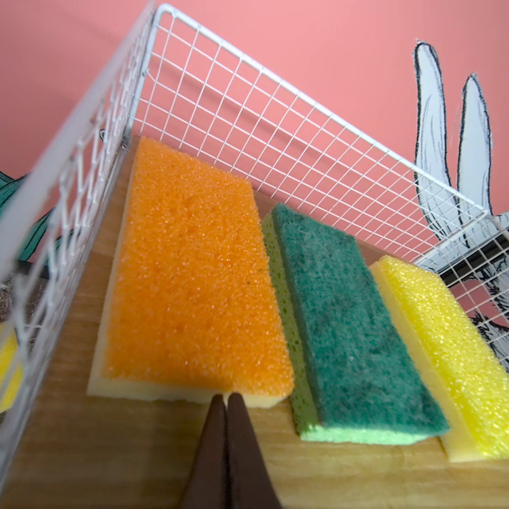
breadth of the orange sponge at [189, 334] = 0.068 meters
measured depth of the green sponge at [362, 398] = 0.114 meters
